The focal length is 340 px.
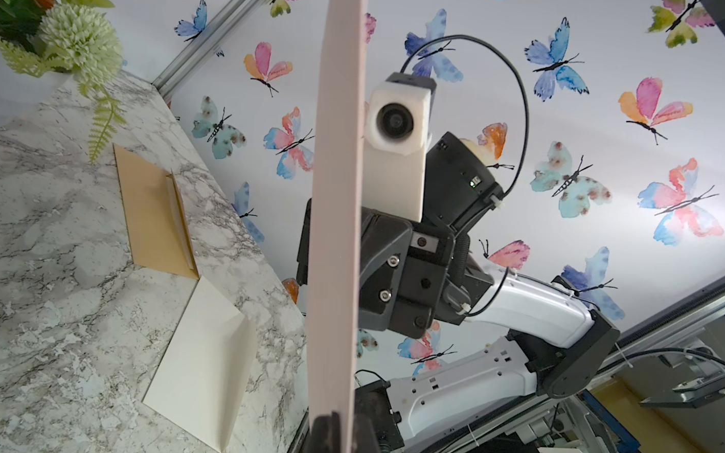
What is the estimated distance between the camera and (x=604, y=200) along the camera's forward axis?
2.411ft

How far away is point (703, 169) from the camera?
70.4 centimetres

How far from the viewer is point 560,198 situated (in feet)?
2.45

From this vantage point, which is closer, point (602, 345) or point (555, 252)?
point (602, 345)

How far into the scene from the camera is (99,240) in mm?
397

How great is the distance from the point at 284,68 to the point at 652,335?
0.93m

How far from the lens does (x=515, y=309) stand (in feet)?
1.22

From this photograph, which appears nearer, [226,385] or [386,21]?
[226,385]

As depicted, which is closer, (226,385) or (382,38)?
(226,385)

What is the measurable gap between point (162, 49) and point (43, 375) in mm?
701

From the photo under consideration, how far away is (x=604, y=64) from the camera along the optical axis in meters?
0.72

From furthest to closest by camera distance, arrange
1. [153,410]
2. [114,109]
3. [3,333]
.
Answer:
1. [114,109]
2. [153,410]
3. [3,333]

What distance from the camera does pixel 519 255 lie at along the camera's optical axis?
30.24 inches

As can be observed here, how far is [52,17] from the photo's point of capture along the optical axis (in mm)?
286

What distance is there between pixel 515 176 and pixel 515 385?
1.448 ft

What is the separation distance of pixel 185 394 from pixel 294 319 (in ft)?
1.21

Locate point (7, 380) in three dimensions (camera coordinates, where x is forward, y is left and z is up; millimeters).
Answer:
(245, 281, -114)

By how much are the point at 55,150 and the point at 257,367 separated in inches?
15.74

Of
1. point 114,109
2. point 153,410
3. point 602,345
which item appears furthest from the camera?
point 602,345

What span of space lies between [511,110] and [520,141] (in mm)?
64

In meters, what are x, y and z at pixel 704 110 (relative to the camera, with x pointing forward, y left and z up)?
(0.696, -0.627, 0.200)

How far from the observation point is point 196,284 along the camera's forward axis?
1.686 feet

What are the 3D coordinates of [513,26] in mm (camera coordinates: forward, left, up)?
(735, -302, 377)
